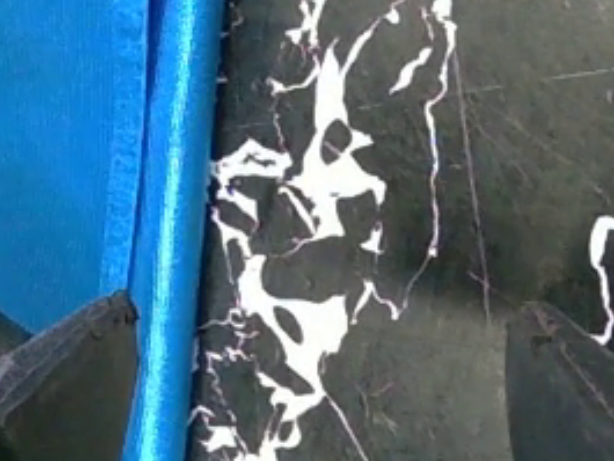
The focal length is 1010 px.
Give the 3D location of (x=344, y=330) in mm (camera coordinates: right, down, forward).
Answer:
(8, 22, 220)

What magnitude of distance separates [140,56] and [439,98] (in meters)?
0.063

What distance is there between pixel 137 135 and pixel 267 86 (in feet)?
0.097

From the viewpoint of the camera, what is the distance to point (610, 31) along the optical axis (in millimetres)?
184

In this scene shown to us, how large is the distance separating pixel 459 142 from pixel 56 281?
10.2cm

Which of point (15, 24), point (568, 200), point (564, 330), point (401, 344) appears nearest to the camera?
point (564, 330)

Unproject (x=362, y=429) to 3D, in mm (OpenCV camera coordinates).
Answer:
(13, 44, 223)

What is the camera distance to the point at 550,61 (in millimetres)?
190

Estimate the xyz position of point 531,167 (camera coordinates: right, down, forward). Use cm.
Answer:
(4.4, -1.2, 19.5)

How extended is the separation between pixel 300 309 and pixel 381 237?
0.086ft

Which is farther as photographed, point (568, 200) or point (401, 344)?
point (401, 344)

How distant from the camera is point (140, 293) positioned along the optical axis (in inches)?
8.90

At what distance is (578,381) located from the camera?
106 mm

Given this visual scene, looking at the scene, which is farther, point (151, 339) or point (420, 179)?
point (151, 339)

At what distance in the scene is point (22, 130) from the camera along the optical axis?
9.42 inches

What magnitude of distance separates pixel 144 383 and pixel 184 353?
1.1cm

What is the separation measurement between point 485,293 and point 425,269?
0.014 metres

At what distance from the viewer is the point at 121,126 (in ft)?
0.723

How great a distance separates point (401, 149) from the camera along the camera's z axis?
0.677ft

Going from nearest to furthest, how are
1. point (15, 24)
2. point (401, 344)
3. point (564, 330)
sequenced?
1. point (564, 330)
2. point (401, 344)
3. point (15, 24)

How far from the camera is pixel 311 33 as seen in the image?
0.210 m

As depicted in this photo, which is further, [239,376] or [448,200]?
[239,376]

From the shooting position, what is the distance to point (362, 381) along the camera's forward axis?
0.724 feet
